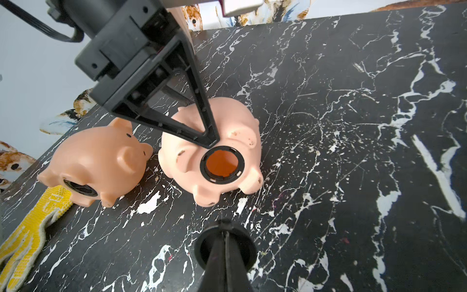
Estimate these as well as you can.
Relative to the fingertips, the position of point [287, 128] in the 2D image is higher.
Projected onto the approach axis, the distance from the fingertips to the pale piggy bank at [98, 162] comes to 12 centimetres.
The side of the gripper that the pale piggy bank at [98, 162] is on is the left.
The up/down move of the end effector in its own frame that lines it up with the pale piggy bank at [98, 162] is 2 centimetres down.
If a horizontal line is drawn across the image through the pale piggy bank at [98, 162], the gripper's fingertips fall below it.
